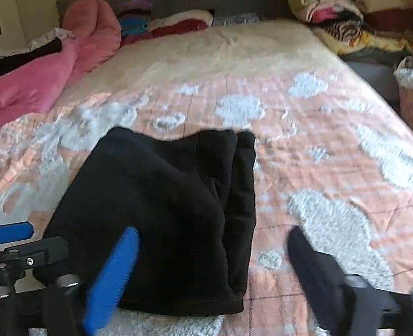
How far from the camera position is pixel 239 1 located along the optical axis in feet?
5.188

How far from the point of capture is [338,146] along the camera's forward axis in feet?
1.058

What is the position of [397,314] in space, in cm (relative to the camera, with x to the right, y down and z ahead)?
(6.0, 4.7, 5.3)

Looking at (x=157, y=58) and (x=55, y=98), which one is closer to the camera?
(x=55, y=98)

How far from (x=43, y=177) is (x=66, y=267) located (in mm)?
275

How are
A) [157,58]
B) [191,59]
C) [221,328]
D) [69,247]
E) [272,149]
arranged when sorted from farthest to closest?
[157,58]
[191,59]
[272,149]
[69,247]
[221,328]

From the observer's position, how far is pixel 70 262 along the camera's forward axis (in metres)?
0.182

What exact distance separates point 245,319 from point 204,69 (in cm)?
70.8

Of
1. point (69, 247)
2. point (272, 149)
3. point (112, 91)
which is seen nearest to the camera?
point (69, 247)

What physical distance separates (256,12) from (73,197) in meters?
1.881

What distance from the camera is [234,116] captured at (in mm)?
438

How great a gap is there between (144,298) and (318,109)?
15.99 inches

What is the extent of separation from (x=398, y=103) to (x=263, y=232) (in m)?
1.512

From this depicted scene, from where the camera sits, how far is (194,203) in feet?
0.639

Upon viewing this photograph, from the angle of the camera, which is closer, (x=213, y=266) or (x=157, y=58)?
(x=213, y=266)

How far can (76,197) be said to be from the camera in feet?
0.754

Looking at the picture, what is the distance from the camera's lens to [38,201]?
1.089 feet

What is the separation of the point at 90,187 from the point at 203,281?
0.152 m

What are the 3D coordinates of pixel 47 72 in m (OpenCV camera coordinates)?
(-0.566, -0.339, 0.725)

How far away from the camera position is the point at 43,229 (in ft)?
0.933

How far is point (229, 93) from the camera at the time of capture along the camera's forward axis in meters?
0.536

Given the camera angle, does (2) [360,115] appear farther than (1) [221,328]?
Yes

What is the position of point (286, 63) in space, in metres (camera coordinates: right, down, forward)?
(0.232, -0.304, 0.671)
